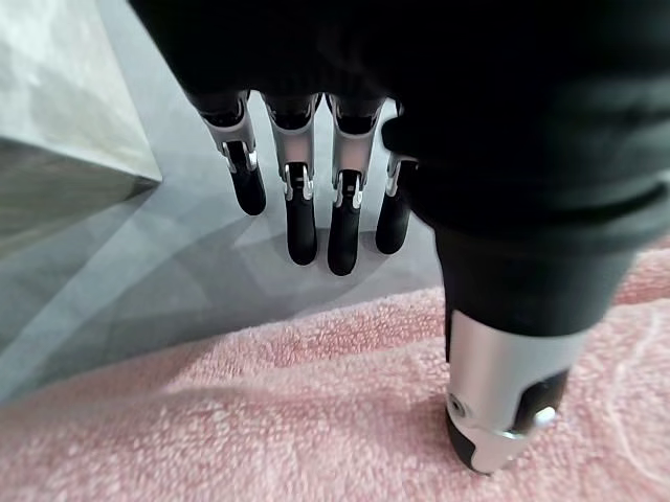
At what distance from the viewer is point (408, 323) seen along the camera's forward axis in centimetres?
12.9

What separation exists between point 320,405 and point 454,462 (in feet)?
0.141

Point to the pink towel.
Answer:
(315,418)

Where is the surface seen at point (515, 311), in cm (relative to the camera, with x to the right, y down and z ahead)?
(3.7, 0.9, 6.9)

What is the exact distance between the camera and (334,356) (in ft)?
0.412

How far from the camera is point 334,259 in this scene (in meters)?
0.163

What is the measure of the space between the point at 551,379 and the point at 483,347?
0.060 feet

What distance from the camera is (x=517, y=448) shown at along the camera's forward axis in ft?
0.286

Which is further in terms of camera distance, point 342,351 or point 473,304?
point 342,351

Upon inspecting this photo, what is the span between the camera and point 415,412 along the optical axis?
0.104 m

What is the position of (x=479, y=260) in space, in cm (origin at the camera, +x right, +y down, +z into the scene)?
(2.8, -0.2, 6.6)

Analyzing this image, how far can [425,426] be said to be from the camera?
101 mm

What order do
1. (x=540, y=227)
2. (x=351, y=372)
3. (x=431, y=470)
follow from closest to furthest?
(x=540, y=227) → (x=431, y=470) → (x=351, y=372)

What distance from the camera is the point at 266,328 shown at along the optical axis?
0.138 m

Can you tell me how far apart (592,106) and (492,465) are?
0.089 meters

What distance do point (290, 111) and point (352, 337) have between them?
0.091 metres

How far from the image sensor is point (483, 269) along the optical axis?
0.067 m

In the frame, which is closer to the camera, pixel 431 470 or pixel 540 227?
pixel 540 227
